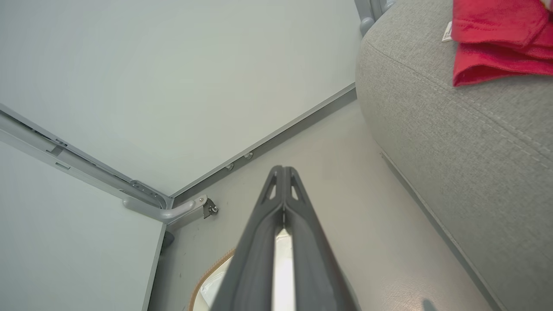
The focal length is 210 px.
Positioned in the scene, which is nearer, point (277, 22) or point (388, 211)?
point (388, 211)

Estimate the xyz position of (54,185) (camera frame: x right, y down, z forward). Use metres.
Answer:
(-0.614, 0.084, 0.562)

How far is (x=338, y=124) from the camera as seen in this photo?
71.7 cm

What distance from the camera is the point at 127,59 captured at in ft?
1.775

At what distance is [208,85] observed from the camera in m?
0.621

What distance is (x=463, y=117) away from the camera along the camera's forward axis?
186mm

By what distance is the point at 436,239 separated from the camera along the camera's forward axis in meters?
0.397

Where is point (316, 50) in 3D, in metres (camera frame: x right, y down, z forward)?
(0.115, -0.297, 0.600)

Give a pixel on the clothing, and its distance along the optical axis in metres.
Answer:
[497, 36], 0.151 metres

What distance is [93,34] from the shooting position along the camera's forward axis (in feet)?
1.604

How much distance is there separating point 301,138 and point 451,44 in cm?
57.9

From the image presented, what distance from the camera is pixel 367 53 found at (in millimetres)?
331

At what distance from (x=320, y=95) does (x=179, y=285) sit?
783mm

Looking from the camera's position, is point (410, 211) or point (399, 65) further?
point (410, 211)

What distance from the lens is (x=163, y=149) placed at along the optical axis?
2.450ft

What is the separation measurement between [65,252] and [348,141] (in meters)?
0.826

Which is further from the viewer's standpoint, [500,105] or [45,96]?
[45,96]

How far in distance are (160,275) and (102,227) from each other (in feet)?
0.963
